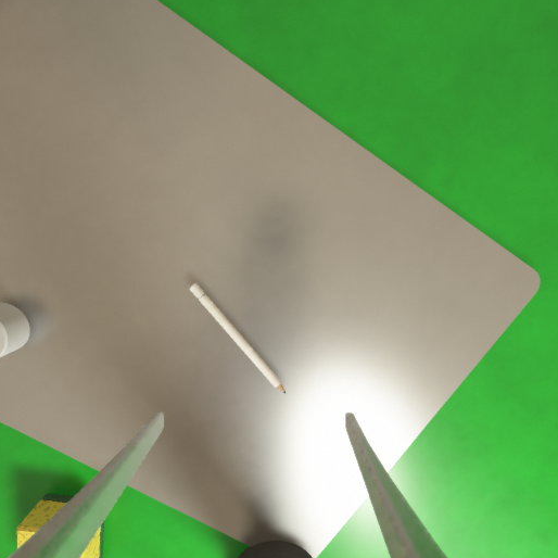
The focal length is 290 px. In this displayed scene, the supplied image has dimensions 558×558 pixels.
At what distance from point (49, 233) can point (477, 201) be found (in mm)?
353

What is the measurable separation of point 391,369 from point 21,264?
334mm

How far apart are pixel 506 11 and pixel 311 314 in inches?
10.57

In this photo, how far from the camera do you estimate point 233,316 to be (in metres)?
0.252

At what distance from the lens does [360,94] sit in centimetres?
22.2

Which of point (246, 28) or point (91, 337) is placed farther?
point (91, 337)

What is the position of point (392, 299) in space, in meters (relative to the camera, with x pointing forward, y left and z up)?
(0.250, -0.099, -0.018)

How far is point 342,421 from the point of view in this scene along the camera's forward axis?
27.2cm

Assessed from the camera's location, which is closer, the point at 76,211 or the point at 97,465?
the point at 76,211

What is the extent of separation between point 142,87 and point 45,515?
1.262 feet

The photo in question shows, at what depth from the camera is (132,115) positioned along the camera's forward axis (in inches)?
8.71

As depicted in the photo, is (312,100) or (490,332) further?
(490,332)

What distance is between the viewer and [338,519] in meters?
0.292

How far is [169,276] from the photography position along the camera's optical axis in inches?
9.63

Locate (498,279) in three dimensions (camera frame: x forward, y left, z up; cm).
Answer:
(24.7, -18.9, -0.1)

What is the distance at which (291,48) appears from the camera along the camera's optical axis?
21.5 cm

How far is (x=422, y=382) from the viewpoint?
0.868 ft
